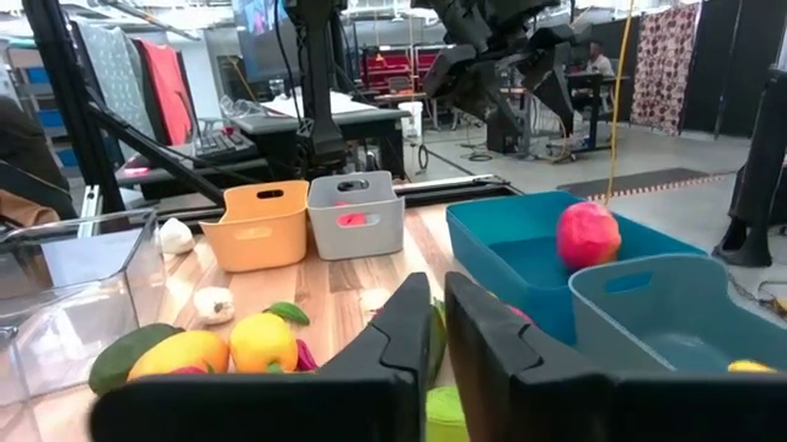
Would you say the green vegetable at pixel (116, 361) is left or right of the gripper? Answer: To bring the tool in line with the green vegetable at pixel (116, 361), nudge it left.
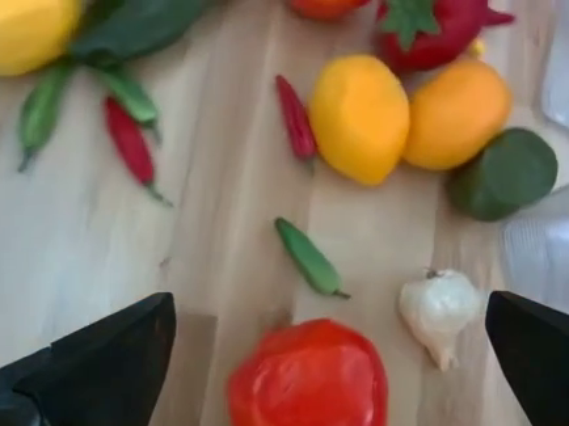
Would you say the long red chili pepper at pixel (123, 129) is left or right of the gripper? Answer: To bring the tool in line with the long red chili pepper at pixel (123, 129), nudge it left.
